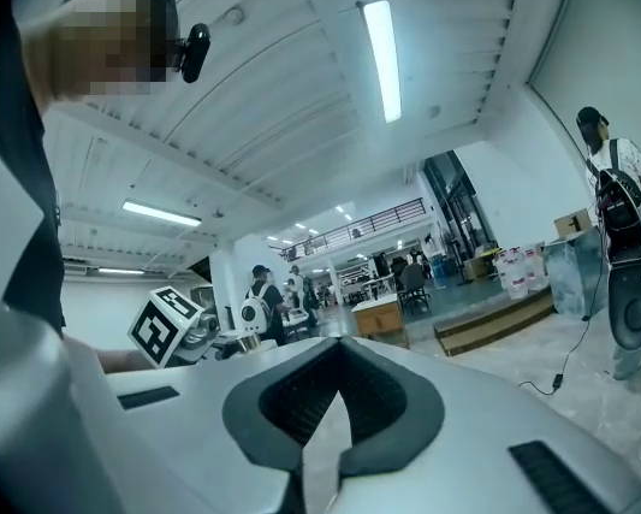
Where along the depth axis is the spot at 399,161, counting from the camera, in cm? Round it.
Approximately 258 cm.
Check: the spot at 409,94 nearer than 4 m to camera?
yes
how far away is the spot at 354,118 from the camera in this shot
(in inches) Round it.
I'd estimate 73 in.
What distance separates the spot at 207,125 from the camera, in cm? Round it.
149 cm, roughly.
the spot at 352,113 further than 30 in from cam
yes
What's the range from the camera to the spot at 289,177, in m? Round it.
Close to 2.80 m.
